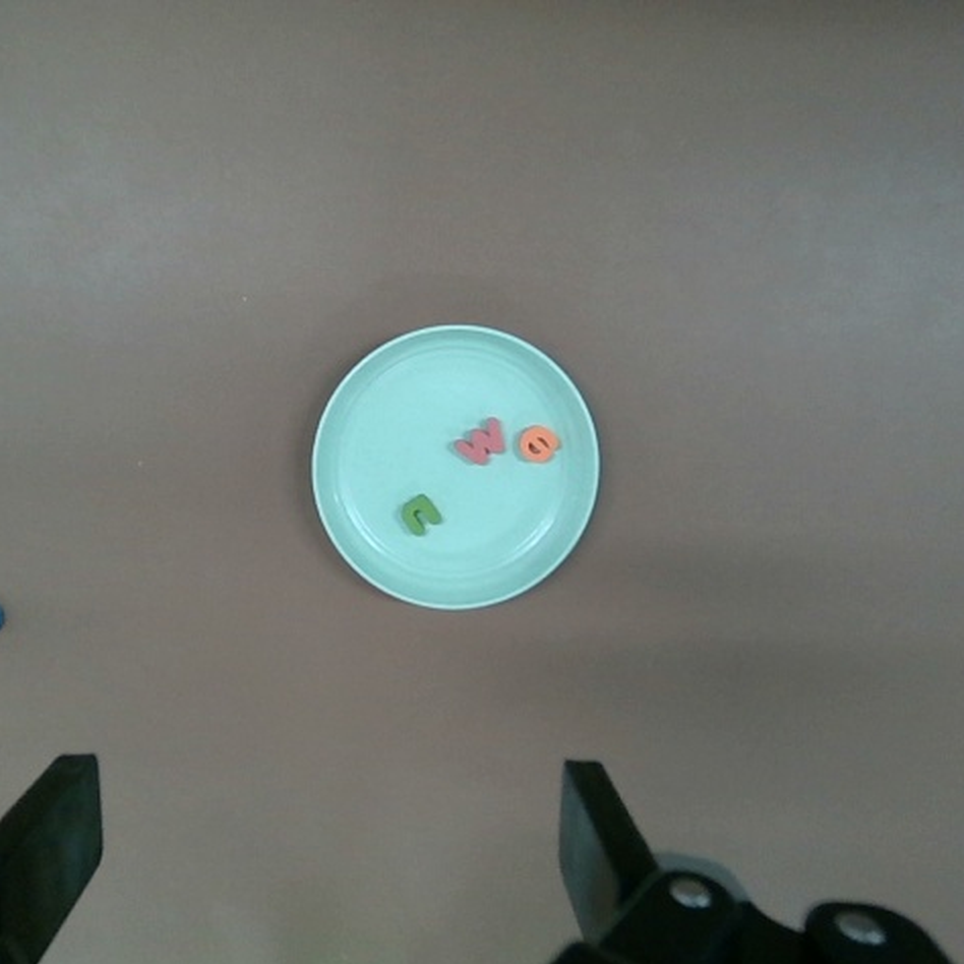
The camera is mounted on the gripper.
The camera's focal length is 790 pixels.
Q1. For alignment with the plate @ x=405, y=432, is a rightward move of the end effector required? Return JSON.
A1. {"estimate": true}

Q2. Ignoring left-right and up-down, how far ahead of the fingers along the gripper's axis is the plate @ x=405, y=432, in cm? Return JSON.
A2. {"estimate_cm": 40.3}

